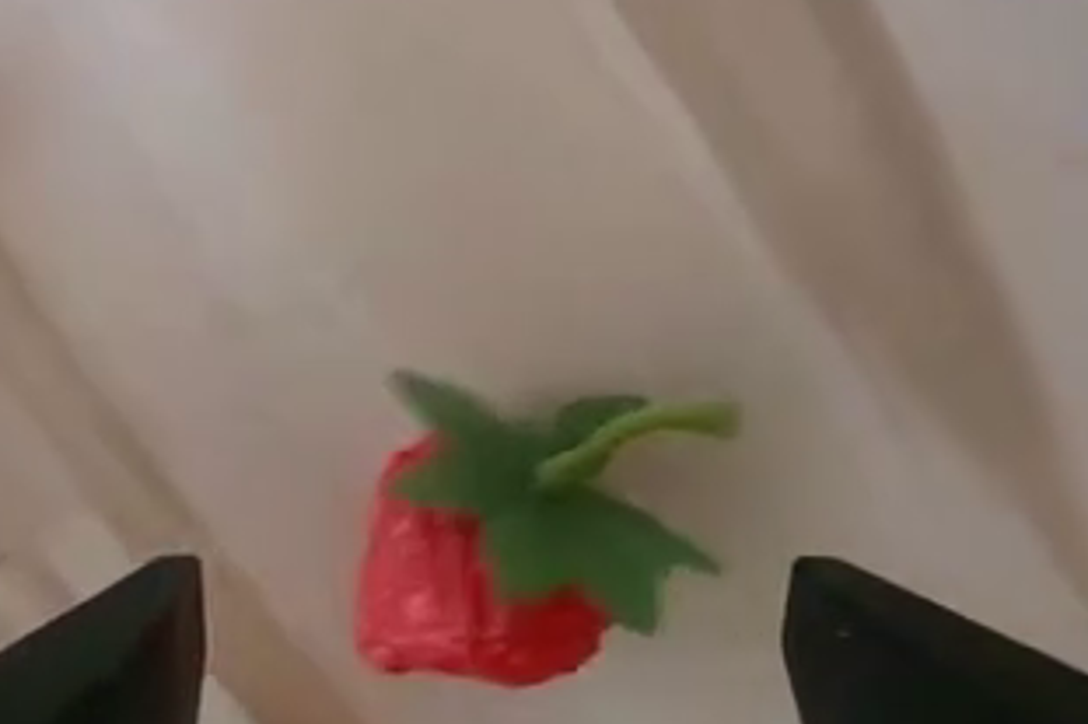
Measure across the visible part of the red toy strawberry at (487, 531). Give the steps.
Actual size ≈ 4.2 cm
Edges: (372, 521), (699, 551)
Apparent size = √((699 − 372)² + (551 − 521)²) = 328 px
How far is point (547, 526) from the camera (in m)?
0.132
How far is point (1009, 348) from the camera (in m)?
0.152
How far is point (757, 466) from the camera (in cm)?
15.2
